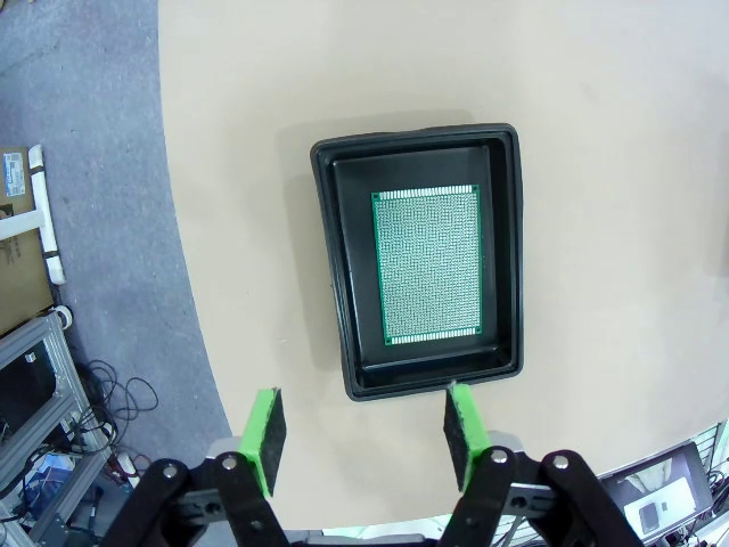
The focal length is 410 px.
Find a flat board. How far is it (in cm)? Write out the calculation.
Pixel: (429, 266)
Opposite edges: (425, 188), (437, 338)
Apparent span = √((437 − 425)² + (338 − 188)²) = 150 px
Physical span ≈ 11.7 cm
Depth = focal length × physical span / apparent span = 410 × 11.7 / 150 = 32.0 cm
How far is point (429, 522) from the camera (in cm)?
52.9
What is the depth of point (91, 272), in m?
1.156
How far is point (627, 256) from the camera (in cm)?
31.2
